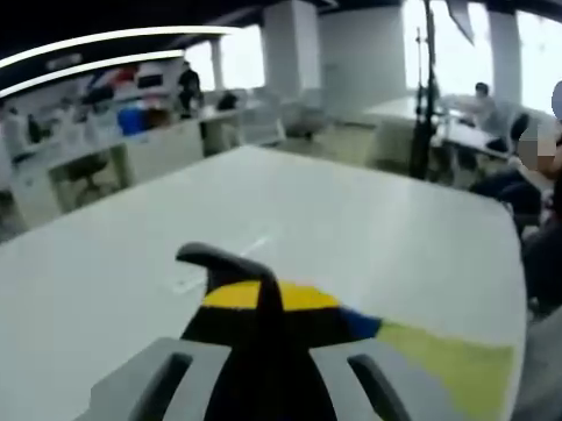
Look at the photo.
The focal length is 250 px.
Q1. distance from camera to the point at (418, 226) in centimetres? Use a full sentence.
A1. The depth at the point at (418, 226) is 53 centimeters.

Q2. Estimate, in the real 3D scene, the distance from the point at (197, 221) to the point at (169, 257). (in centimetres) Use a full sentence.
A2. distance from the point at (197, 221) to the point at (169, 257) is roughly 15 centimeters

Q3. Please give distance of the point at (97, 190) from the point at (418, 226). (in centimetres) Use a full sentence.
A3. The straight-line distance between the point at (97, 190) and the point at (418, 226) is 337 centimeters.

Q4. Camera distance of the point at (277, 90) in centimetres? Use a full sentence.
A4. The photo places the point at (277, 90) at a depth of 420 centimeters.

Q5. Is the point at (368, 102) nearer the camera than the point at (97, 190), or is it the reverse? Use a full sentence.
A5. For the point at (368, 102) versus the point at (97, 190), closer to the camera is the point at (97, 190).

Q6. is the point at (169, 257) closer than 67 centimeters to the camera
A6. Yes.

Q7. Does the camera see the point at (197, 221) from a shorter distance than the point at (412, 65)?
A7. Yes.

